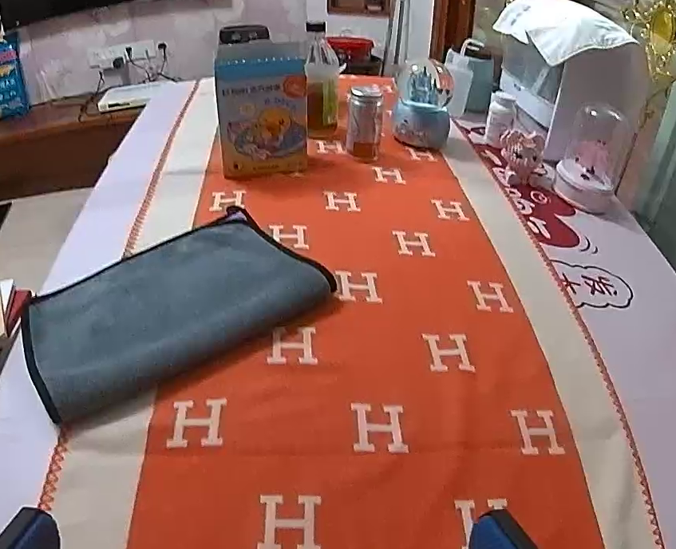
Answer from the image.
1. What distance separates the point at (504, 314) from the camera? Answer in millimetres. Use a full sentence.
In this image, the depth of the point at (504, 314) is roughly 516 mm.
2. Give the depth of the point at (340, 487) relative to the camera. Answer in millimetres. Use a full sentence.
The camera is separated from the point at (340, 487) by 346 mm.
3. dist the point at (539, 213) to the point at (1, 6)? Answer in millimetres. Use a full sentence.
As the crow flies, the point at (539, 213) to the point at (1, 6) is 2504 mm.
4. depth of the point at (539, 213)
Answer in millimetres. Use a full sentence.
From the look of it, the point at (539, 213) is 706 mm from the camera.
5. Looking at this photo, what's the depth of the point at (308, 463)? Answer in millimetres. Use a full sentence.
The range from the camera to the point at (308, 463) is 360 mm.
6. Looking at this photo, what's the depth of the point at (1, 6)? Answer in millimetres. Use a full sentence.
From the viewpoint of this photo, the point at (1, 6) is 1747 mm away.
